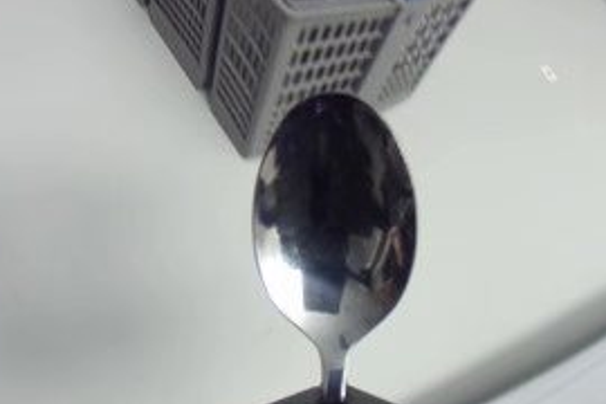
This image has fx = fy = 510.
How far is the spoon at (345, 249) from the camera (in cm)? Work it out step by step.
True span ≈ 3.4 cm
Edges: (256, 249), (414, 249)
Span in the image = 414 − 256 = 158 px
Depth = focal length × true span ÷ span in the image = 510 × 3.4 ÷ 158 = 11.0 cm
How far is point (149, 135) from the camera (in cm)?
28.8
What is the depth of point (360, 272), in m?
0.108
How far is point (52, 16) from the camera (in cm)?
30.2
